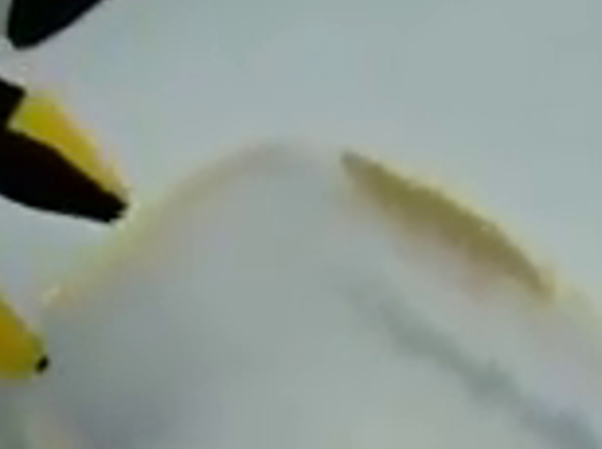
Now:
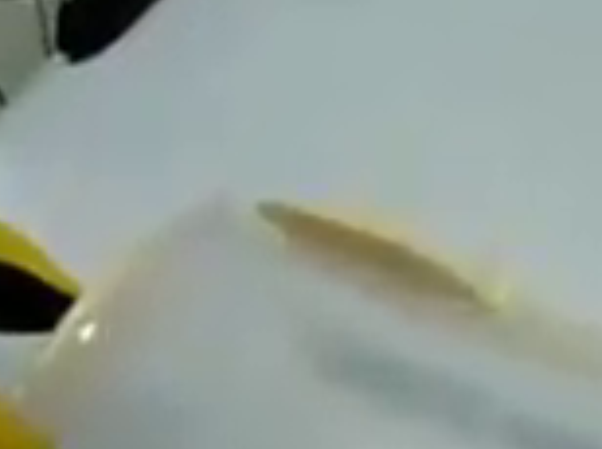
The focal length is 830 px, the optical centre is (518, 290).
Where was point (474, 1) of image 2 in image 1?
[336, 82]
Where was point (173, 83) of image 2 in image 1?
[73, 98]
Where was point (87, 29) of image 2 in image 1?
[32, 15]
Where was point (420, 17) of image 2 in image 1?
[284, 87]
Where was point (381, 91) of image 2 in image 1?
[216, 164]
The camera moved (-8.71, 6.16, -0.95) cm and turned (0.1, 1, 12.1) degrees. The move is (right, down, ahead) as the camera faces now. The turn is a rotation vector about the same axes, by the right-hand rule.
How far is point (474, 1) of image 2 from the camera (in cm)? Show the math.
Match in image 1: (336, 82)
Lens distortion: too large to triangulate
Depth ~ 37.3 cm
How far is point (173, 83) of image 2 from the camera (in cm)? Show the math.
Match in image 1: (73, 98)
Lens distortion: too large to triangulate
Depth ~ 41.7 cm
